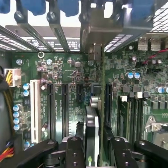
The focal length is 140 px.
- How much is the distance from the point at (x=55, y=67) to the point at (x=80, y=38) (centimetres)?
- 8.1 centimeters
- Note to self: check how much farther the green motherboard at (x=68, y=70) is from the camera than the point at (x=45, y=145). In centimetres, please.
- 10.4 centimeters
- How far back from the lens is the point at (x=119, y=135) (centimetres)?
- 19.9 centimeters
